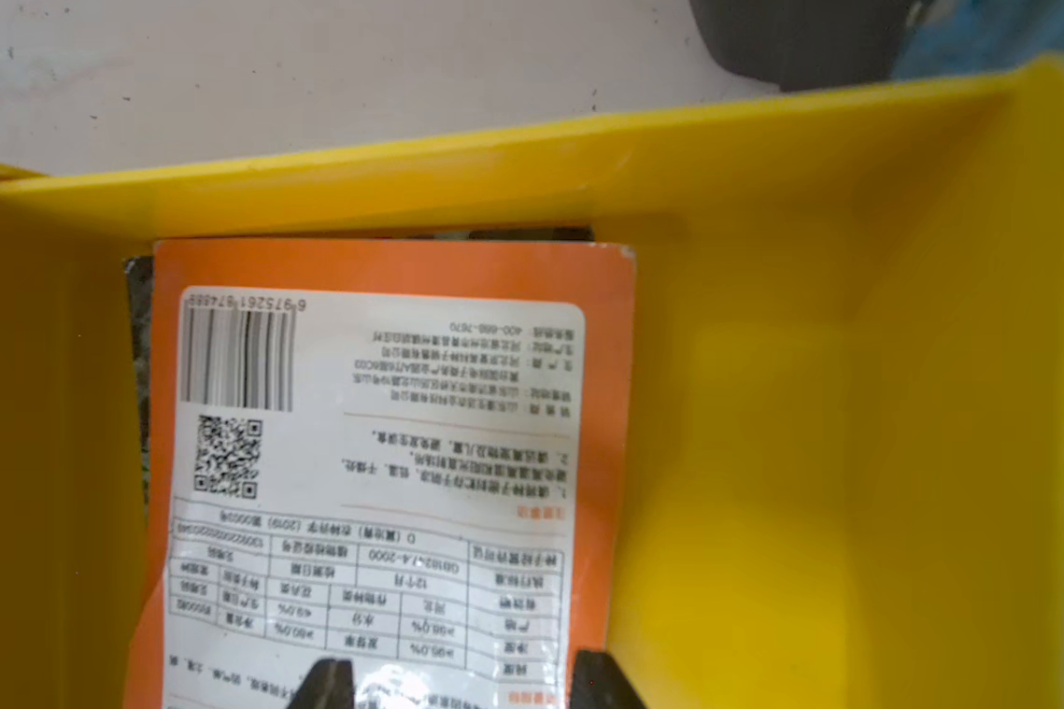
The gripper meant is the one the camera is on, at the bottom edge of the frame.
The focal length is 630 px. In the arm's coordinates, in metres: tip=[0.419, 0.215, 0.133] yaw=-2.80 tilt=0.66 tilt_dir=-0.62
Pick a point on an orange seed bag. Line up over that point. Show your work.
Orange seed bag: at (372, 482)
Where the gripper would land: (528, 613)
Offset right in the picture ≈ -0.033 m
Offset up in the picture ≈ 0.023 m
Picture right, in the arm's axes = (cos(yaw), sin(yaw)) = (cos(-2.80), sin(-2.80)) = (-0.942, -0.335)
Picture up, in the arm's axes = (-sin(yaw), cos(yaw)) = (0.335, -0.942)
Move = offset right × picture right + offset up × picture up = -0.033 × (-0.942, -0.335) + 0.023 × (0.335, -0.942) = (0.039, -0.011) m
Goal = tip + move = (0.419, 0.215) + (0.039, -0.011) = (0.458, 0.204) m
Length of the move = √(0.039² + (-0.011)²) = 0.041 m
Lined up to begin with (within 0.02 m)? 0.041 ≥ 0.02, so no
